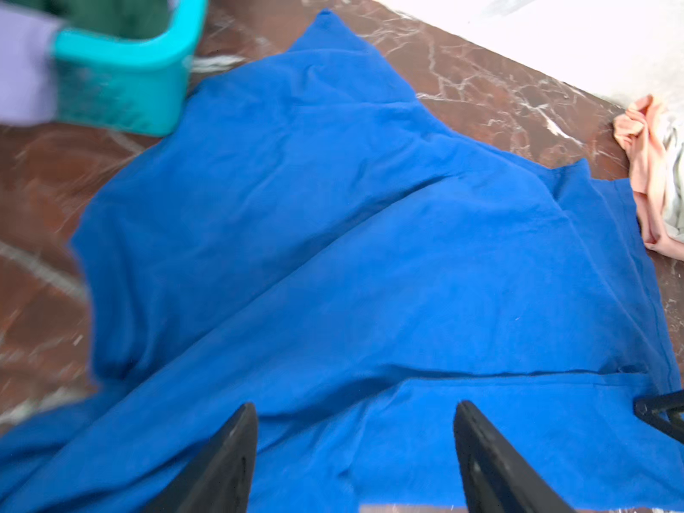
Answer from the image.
Question: How far from point (203, 155) is point (97, 202), in m? Just the number.
Answer: 0.081

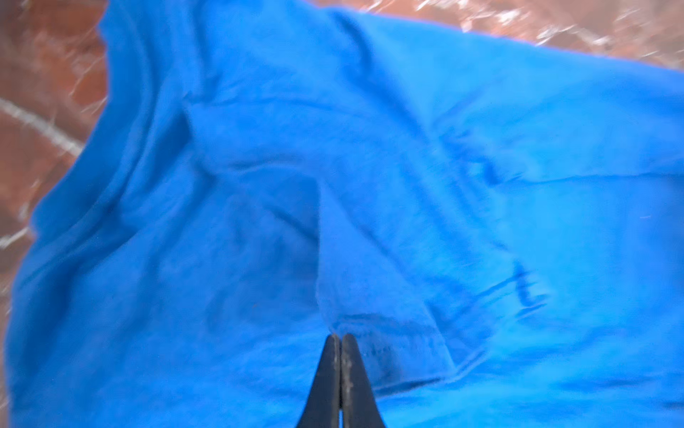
Question: How far from point (618, 253) is point (248, 37), in m? Just the number.
Answer: 0.303

